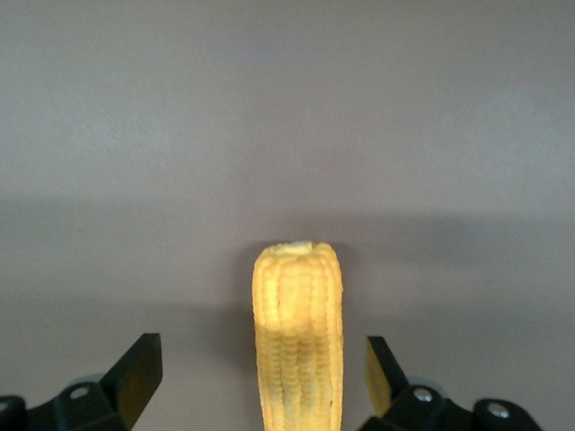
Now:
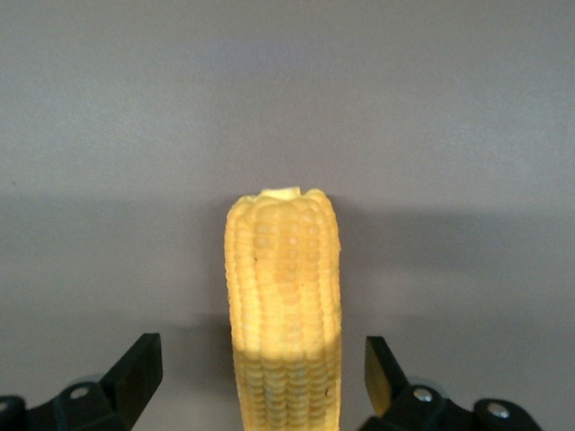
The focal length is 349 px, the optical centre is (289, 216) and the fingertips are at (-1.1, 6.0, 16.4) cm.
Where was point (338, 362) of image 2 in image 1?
[340, 379]
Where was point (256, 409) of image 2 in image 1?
[277, 414]
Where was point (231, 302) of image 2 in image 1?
[257, 331]
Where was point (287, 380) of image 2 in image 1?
[301, 394]
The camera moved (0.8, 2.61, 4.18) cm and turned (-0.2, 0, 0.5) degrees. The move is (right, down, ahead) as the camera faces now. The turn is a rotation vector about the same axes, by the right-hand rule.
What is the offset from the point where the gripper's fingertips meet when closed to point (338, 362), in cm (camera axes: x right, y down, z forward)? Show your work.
Same point in image 1: (340, 379)
Lens distortion: small
With the camera's turn undone = (340, 379) rotated by (0.2, 0, -0.5) degrees = (341, 377)
Disparity in y = 377 - 362 = 15 px
Pixels from centre = 377 - 216 = 161 px
Depth = (focal length * move down - pixels from centre * move ahead) / disparity = (349 * 2.61 - 161 * 4.18) / 15 = (910.89 - 672.98) / 15 = 237.91 / 15 = 15.9 cm
Right of the camera = (x - centre x) * depth / focal length = (338 - 289) * 15.9 / 349 = 2.2 cm
Down from the camera = (y - centre y) * depth / focal length = (362 - 216) * 15.9 / 349 = 6.7 cm
From the fingertips = (right, down, depth) - fingertips = (2.2, 6.7, 15.9) - (-1.1, 6.0, 16.4) = (3.3, 0.7, -0.5) cm
Is that point where the fingertips would close? maybe
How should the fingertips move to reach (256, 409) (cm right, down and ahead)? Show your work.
Same point in image 1: (277, 414)
Lens distortion: small
With the camera's turn undone = (277, 414) rotated by (0.2, 0, -0.5) degrees = (279, 412)
Disparity in x = 279 - 256 = 23 px
Pixels from centre = 279 - 289 = -10 px
Depth = (focal length * move right - pixels from centre * move ahead) / disparity = (349 * 0.8 - (-10) * 4.18) / 23 = (279.2 - (-41.8)) / 23 = 321 / 23 = 14.0 cm
Right of the camera = (x - centre x) * depth / focal length = (256 - 289) * 14.0 / 349 = -1.3 cm
Down from the camera = (y - centre y) * depth / focal length = (409 - 216) * 14.0 / 349 = 7.7 cm
From the fingertips = (right, down, depth) - fingertips = (-1.3, 7.7, 14.0) - (-1.1, 6.0, 16.4) = (-0.2, 1.7, -2.4) cm
Is that point where the fingertips would close? maybe
